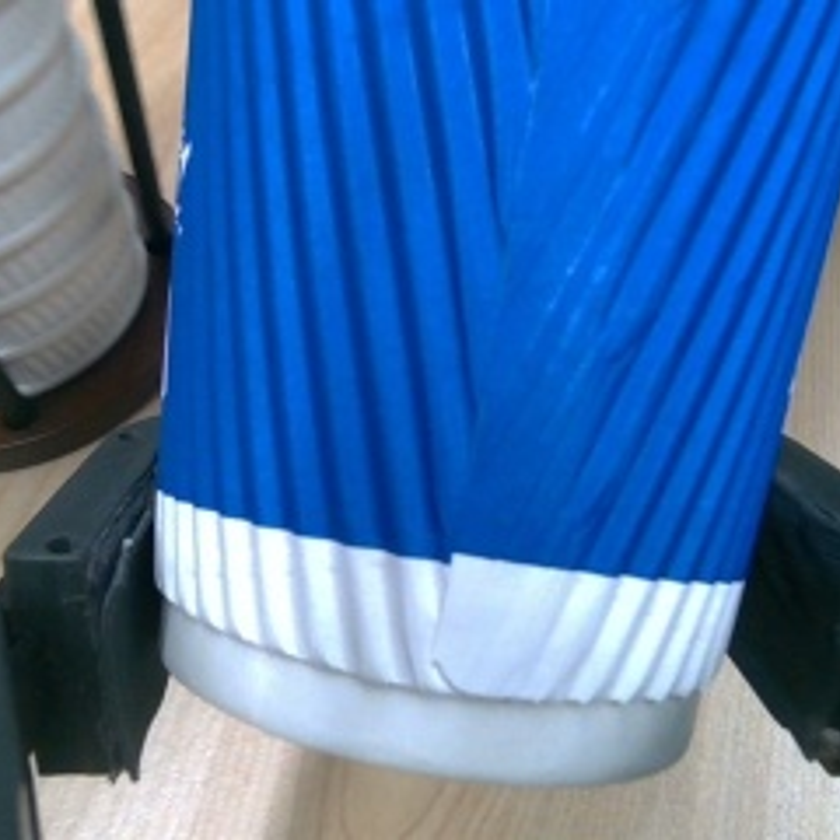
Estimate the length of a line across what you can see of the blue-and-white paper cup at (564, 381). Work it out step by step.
Actual span ~ 5.3 cm
Opposite edges: (171, 351), (785, 399)
Apparent span = sqrt((785 - 171)**2 + (399 - 351)**2) = 616 px
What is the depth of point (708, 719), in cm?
16.3
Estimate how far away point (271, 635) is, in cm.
6.1
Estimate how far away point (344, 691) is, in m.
0.060
